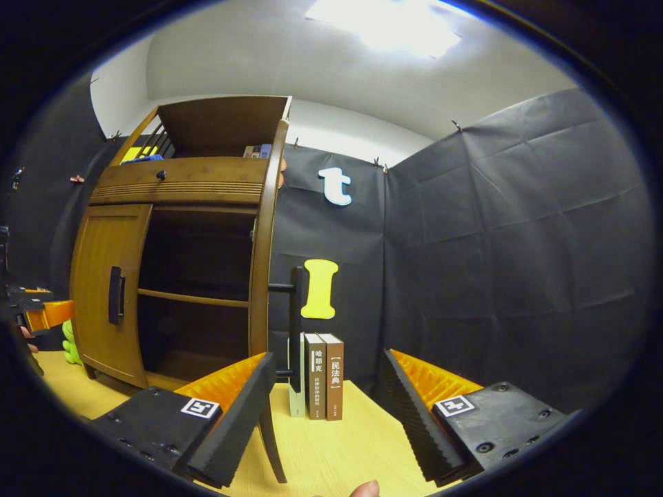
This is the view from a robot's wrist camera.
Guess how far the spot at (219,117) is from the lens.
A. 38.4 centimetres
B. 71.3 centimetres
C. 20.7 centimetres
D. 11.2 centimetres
B. 71.3 centimetres
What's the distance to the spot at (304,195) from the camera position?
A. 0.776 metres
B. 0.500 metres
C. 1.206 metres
C. 1.206 metres
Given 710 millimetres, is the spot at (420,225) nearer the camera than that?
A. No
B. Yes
A. No
